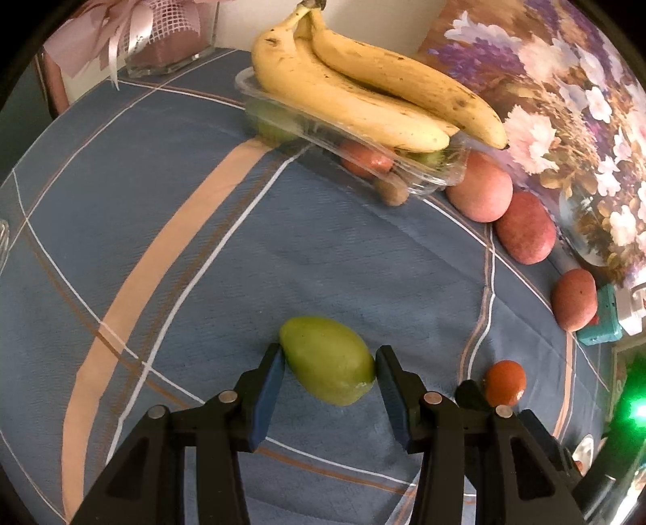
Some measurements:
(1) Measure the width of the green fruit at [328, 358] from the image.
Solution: 3.4 centimetres.
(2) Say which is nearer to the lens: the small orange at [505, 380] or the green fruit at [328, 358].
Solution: The green fruit.
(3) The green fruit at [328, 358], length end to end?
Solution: 4.9 centimetres.
